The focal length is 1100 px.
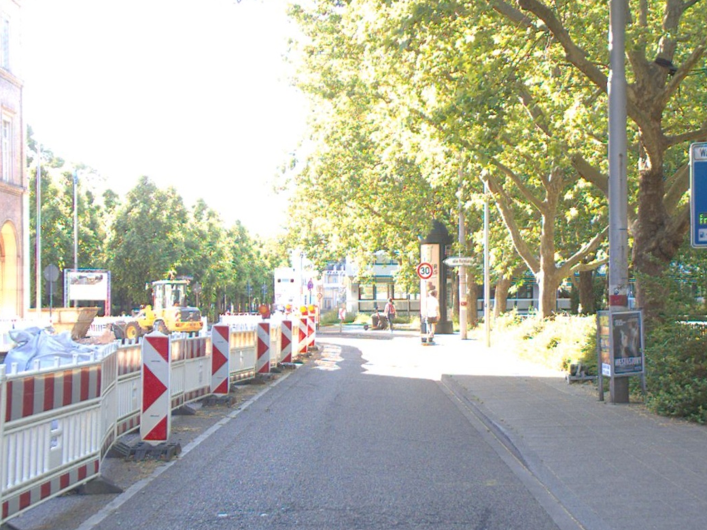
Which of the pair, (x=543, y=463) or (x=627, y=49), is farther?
(x=627, y=49)

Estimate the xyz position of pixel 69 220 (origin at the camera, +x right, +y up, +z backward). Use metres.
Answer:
(-18.17, 2.69, -71.43)

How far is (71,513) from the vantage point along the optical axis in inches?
329

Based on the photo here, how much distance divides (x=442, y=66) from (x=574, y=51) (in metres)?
8.17

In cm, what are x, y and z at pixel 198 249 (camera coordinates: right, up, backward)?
(-1078, 103, -7694)

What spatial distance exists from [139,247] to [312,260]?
15.3m

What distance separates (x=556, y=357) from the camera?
80.5 ft

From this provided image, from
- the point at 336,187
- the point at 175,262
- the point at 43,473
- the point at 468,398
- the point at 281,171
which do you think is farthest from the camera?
the point at 175,262

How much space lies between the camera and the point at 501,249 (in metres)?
37.9

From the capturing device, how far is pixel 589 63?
16.4 m

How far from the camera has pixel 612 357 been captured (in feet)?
50.4

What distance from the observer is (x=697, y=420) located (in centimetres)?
1297

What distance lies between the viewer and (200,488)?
373 inches

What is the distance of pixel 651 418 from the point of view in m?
13.5

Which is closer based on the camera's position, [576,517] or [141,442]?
[576,517]

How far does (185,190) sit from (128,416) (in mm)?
67190

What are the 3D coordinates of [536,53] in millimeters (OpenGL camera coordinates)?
(2779, 3062, -16676)

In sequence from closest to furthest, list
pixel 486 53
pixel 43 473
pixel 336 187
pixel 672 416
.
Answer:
pixel 43 473
pixel 672 416
pixel 486 53
pixel 336 187

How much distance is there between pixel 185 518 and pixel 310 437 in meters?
5.04

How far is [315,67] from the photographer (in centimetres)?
3178

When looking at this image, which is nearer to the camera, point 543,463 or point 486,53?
point 543,463

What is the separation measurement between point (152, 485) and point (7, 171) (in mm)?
36921

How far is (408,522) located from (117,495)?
2520 millimetres
